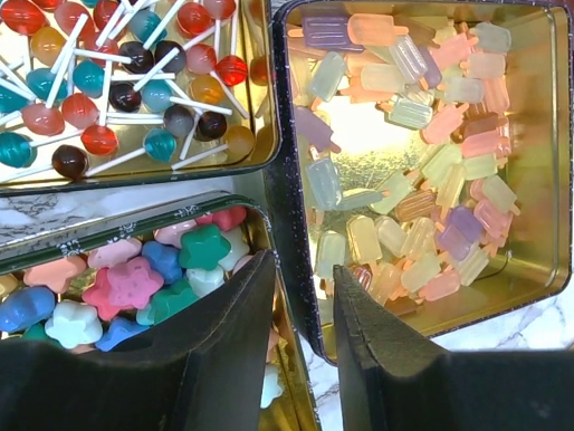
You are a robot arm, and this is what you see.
(1) In terms of distance to the camera, which is greater: the surface at 426,51 or the surface at 171,352? Reply in plain English.
Solution: Of the surface at 426,51 and the surface at 171,352, the one farther from the camera is the surface at 426,51.
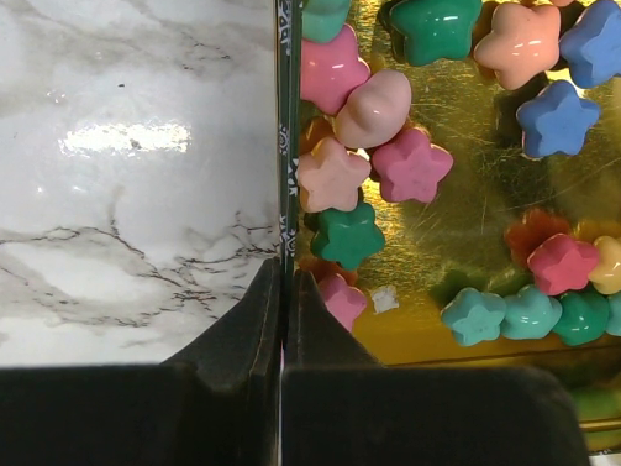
(2) In terms of distance to the camera, which is greater: the surface at 463,219 or the surface at 306,76? Reply in plain English.
Solution: Of the surface at 463,219 and the surface at 306,76, the one farther from the camera is the surface at 463,219.
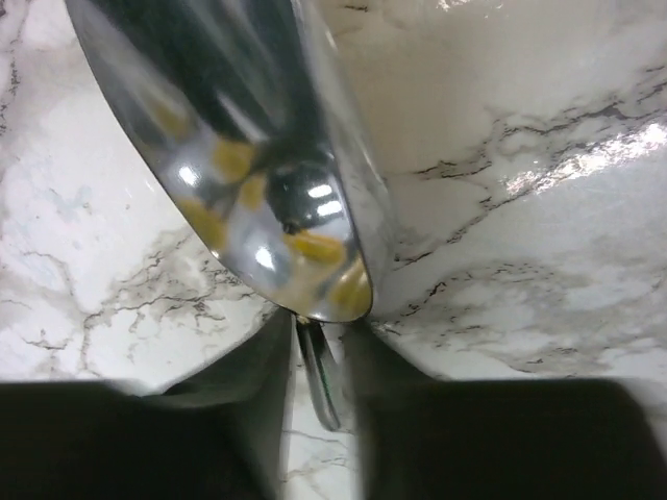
(3) In terms of distance to the camera, which is greater: the surface at 396,15 or the surface at 460,265? Reply in plain English.
Solution: Of the surface at 396,15 and the surface at 460,265, the one farther from the camera is the surface at 460,265.
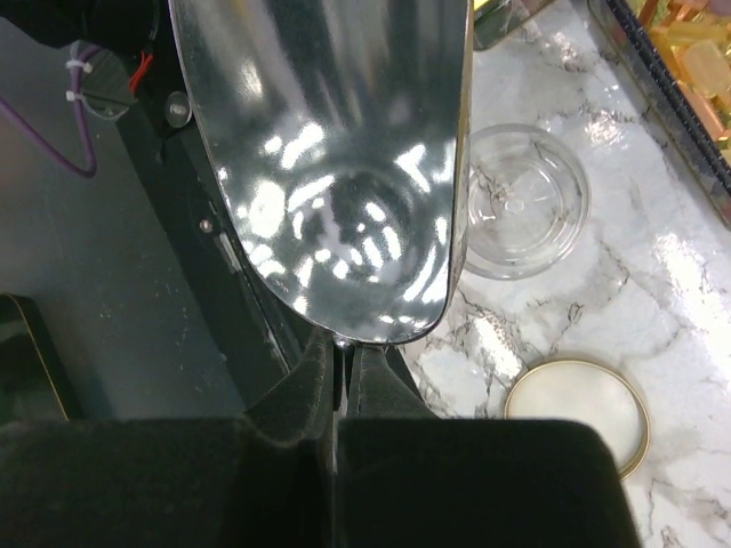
(4) In terms of distance to the camera, which is greater: the surface at 387,422 or the surface at 343,119? Reply in plain English.
Solution: Of the surface at 387,422 and the surface at 343,119, the one farther from the camera is the surface at 343,119.
